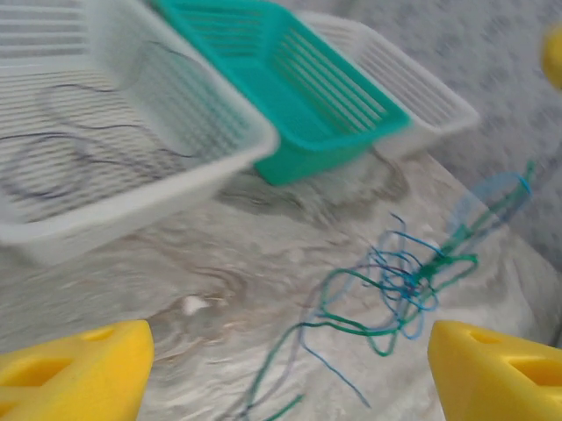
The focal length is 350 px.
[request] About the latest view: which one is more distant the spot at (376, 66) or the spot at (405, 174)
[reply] spot at (376, 66)
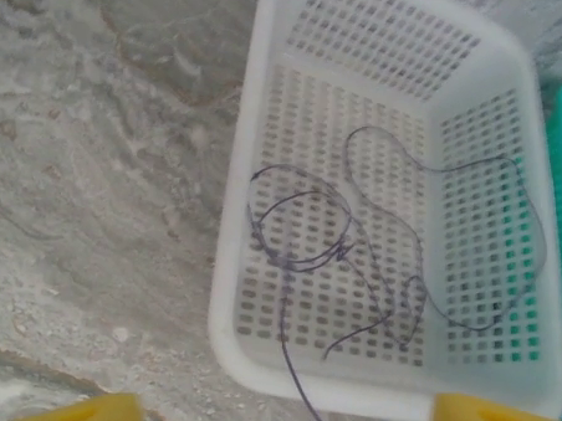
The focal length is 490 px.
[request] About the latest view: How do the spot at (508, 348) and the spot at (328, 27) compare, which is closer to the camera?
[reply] spot at (508, 348)
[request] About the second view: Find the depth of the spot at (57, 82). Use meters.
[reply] 0.38
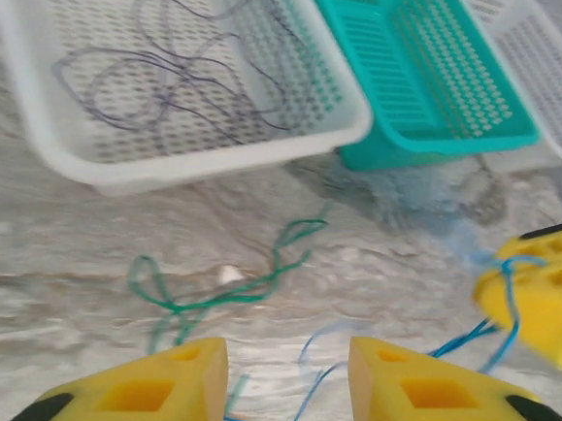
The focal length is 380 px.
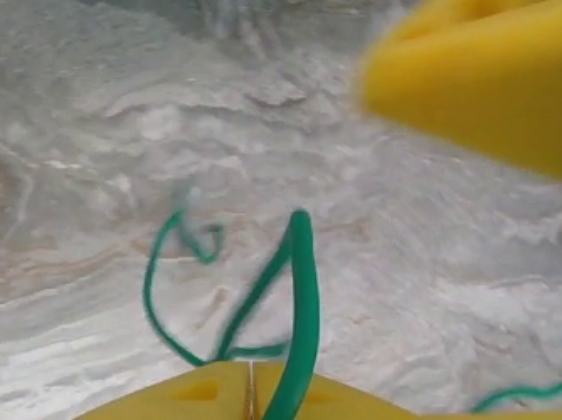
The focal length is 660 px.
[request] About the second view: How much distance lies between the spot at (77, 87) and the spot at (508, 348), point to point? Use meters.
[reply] 0.39
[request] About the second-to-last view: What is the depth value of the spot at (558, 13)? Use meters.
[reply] 0.65
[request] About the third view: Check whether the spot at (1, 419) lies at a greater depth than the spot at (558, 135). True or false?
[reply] False
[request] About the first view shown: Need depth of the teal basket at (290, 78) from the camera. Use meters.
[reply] 0.64
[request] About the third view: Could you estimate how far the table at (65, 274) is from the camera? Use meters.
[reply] 0.29
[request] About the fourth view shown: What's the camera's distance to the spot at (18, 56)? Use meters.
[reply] 0.28
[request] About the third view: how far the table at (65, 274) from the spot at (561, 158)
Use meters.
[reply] 0.54
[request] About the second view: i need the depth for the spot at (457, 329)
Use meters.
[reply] 0.41
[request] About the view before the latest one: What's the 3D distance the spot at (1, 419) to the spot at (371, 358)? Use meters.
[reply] 0.27
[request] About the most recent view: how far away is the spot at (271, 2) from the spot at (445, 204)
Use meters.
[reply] 0.16
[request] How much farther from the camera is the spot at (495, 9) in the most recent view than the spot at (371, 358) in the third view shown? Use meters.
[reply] 0.06
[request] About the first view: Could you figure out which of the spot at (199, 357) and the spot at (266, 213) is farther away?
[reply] spot at (266, 213)
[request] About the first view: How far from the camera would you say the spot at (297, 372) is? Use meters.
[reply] 0.31
